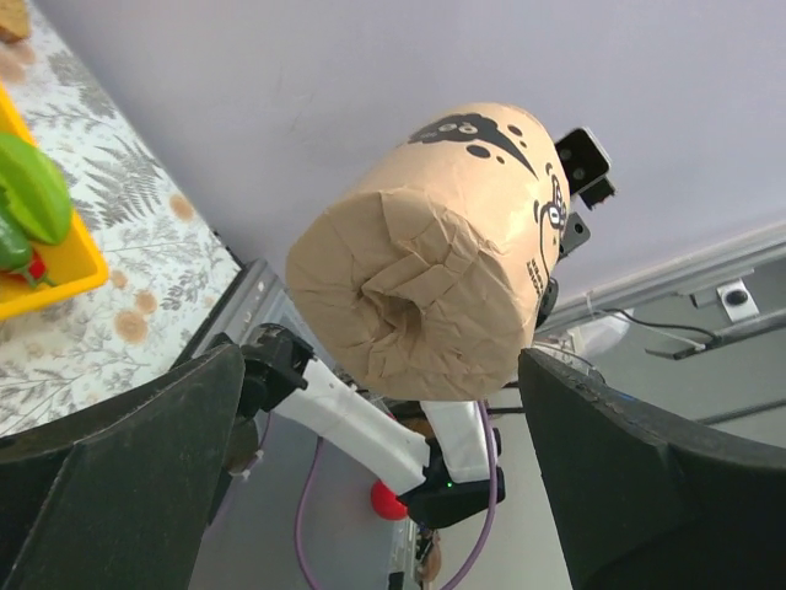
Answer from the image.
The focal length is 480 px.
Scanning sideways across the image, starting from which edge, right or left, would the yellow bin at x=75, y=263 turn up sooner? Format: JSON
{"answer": "left"}
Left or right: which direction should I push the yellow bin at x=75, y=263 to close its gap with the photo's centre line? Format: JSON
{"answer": "right"}
